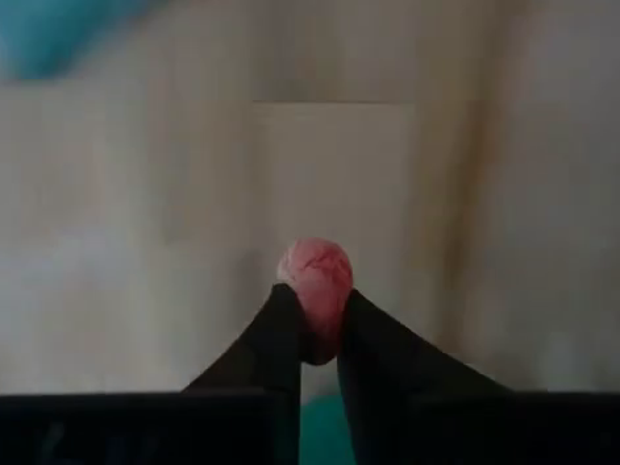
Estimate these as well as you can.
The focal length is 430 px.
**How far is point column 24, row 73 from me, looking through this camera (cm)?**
roughly 12.6 cm

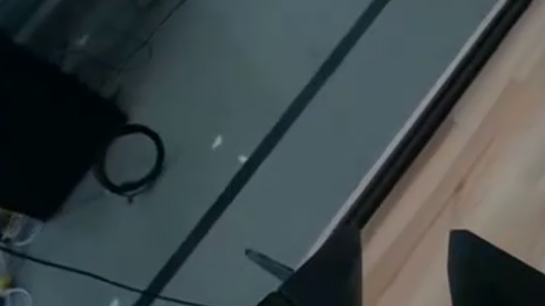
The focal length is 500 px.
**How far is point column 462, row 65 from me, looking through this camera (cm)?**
roughly 56.5 cm

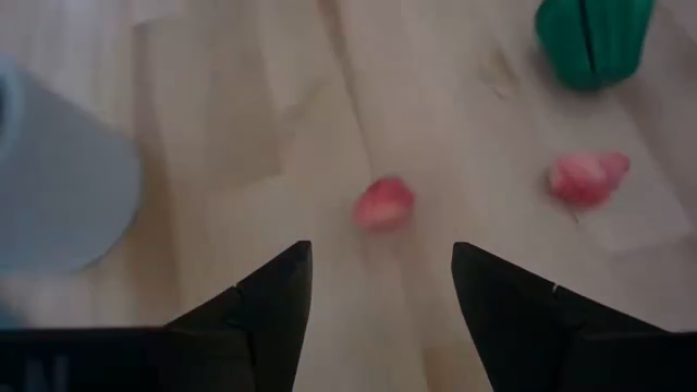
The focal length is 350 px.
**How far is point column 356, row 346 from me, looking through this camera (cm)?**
roughly 16.3 cm

